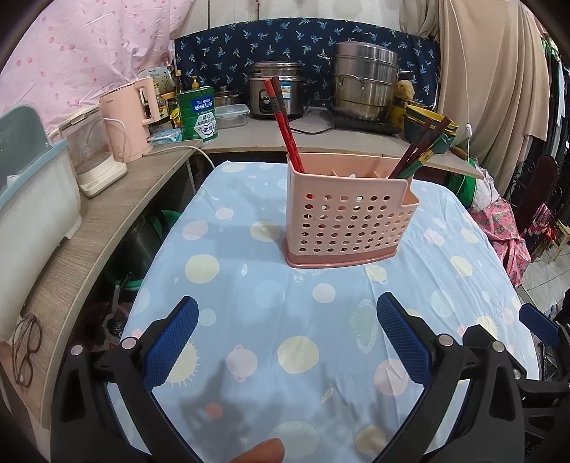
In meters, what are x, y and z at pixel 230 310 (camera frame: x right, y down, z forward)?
(-0.069, 0.099, 0.256)

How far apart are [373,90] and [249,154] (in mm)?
516

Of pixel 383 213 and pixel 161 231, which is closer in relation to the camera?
pixel 383 213

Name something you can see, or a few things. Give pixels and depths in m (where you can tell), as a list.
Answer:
- blue dotted tablecloth [267,321]: 0.249 m
- rice cooker [258,93]: 0.759 m
- clear jug [93,153]
- green can [198,113]: 0.587 m
- back counter [320,138]: 0.671 m
- pink kettle [128,117]: 0.445 m

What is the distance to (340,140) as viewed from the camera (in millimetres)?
667

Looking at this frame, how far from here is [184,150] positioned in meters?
0.55

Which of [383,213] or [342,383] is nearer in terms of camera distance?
[342,383]

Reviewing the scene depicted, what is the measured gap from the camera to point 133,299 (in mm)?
492

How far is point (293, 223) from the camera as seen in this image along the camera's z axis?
10.45 inches

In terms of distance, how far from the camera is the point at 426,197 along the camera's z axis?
0.47 m

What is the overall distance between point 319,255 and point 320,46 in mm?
1074

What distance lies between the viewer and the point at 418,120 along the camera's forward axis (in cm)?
62.8

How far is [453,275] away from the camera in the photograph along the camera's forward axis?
0.29m

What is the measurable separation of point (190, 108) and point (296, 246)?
0.58 meters

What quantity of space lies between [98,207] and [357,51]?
3.016ft

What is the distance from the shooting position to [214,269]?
0.989 feet

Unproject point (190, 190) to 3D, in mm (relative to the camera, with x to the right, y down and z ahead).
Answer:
(-327, -141, 696)

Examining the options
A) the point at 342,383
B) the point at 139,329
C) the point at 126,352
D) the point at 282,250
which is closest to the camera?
the point at 126,352
